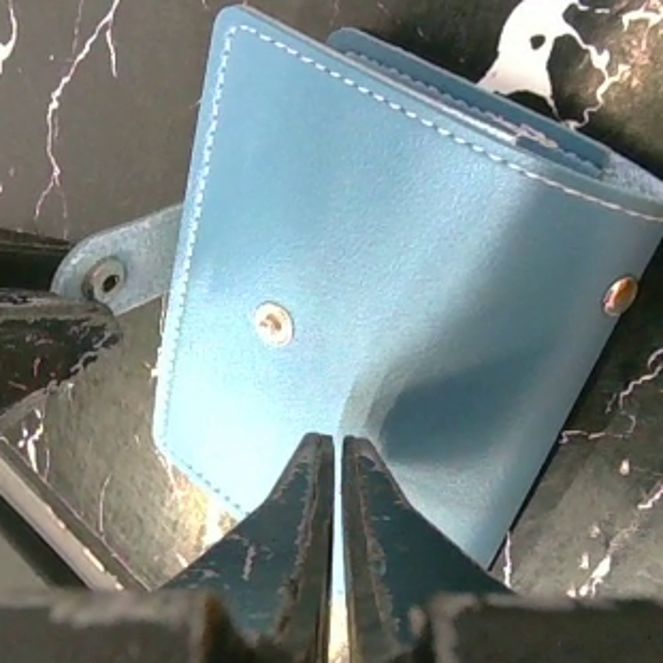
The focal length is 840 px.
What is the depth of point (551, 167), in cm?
11.6
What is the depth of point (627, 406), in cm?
14.4
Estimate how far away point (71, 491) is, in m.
0.270
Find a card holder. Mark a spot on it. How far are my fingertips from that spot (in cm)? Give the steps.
Where the fingertips would meet: at (339, 459), depth ≈ 14.9 cm
Card holder: at (410, 254), depth ≈ 13.2 cm
Forward = object depth - fingertip depth = 13.2 - 14.9 = -1.7 cm
Right of the fingertips ≈ 1.1 cm
Down from the fingertips ≈ -3.4 cm
Distance = sqrt(forward^2 + right^2 + down^2) = sqrt((-1.7)^2 + 1.1^2 + (-3.4)^2) = 4.0 cm
